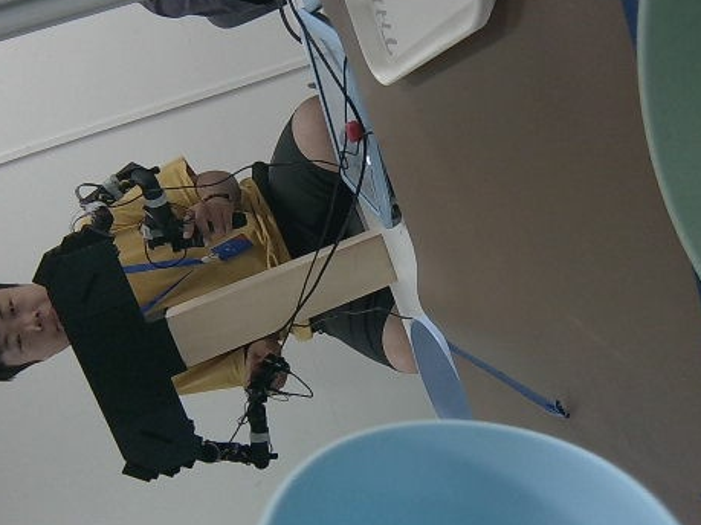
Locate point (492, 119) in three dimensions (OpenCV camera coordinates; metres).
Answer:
(0.078, -0.078, 0.386)

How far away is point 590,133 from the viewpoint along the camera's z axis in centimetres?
29.9

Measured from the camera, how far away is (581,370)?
15.66 inches

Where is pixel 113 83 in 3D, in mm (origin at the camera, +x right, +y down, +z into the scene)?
(-758, -576, 2350)

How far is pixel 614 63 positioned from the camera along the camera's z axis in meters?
0.265

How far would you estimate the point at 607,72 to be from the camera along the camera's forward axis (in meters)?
0.271

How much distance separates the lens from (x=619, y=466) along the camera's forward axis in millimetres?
397

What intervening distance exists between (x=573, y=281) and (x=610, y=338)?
0.115ft

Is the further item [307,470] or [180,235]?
[180,235]

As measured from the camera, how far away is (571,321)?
1.262 ft

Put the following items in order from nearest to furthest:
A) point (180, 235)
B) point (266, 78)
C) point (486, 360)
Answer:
point (486, 360)
point (180, 235)
point (266, 78)

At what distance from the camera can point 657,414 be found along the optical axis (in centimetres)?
33.2

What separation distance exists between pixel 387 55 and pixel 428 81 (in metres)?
0.056

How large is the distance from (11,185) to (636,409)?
233.9cm

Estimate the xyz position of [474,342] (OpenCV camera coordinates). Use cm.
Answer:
(10.3, 6.7, 58.4)

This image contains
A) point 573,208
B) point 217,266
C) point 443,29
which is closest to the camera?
point 573,208

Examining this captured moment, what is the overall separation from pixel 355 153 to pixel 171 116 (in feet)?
4.989

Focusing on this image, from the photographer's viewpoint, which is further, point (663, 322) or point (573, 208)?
point (573, 208)

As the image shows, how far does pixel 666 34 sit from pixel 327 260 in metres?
0.966

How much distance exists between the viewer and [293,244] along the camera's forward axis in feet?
5.469

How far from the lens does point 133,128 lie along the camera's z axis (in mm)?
2372

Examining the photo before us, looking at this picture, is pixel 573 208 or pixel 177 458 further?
pixel 177 458

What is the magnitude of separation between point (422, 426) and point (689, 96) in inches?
4.28
